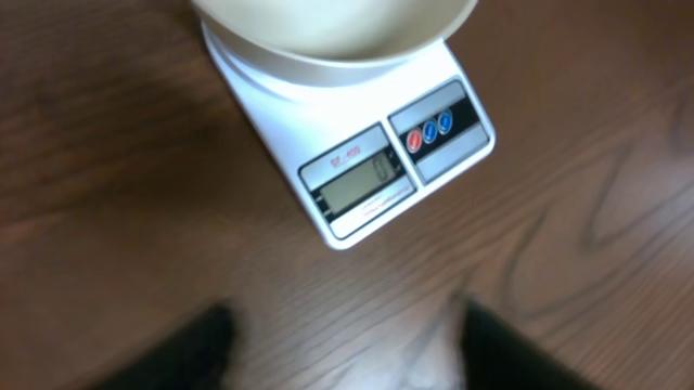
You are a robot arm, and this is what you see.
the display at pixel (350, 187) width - 0.7 inches
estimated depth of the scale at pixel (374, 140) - 9.4 inches
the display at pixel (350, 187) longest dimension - 2.0 inches
